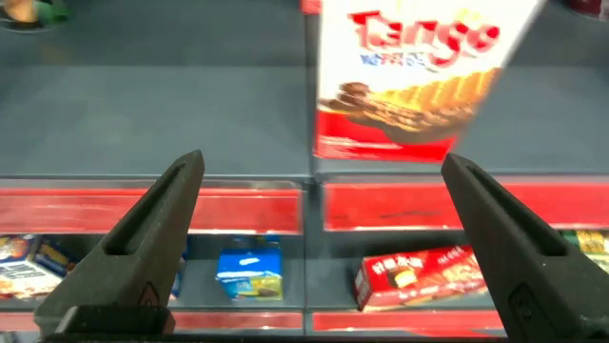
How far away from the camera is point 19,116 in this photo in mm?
269

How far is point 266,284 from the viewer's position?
0.497m

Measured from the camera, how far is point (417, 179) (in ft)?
0.759

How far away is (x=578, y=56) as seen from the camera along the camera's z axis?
0.316 metres

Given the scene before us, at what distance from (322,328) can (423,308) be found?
18.6cm

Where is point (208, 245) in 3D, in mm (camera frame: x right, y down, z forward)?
(-187, 148, 627)

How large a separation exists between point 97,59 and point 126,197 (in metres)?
0.178

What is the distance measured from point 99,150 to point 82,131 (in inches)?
1.14

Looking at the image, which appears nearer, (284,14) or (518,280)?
(518,280)

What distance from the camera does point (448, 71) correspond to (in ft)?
0.557

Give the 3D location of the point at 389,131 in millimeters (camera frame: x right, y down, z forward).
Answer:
(60, -27, 210)

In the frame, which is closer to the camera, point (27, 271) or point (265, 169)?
point (265, 169)

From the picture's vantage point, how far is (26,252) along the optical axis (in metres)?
0.467

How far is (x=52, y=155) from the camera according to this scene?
0.245 m

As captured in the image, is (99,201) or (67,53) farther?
(67,53)

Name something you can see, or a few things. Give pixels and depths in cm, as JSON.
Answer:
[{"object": "red-and-white wafer box", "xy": [414, 76], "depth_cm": 17.4}]

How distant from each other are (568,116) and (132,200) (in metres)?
0.366

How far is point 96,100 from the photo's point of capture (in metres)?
0.281
